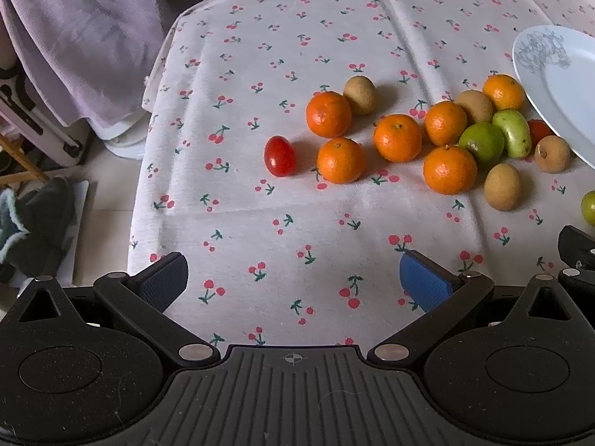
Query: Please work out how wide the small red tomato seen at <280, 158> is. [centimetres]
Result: About 2.1 centimetres.
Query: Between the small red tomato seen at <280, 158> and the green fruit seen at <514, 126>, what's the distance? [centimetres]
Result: About 16.3 centimetres.
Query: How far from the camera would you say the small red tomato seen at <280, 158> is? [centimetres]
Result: About 21.8 centimetres.
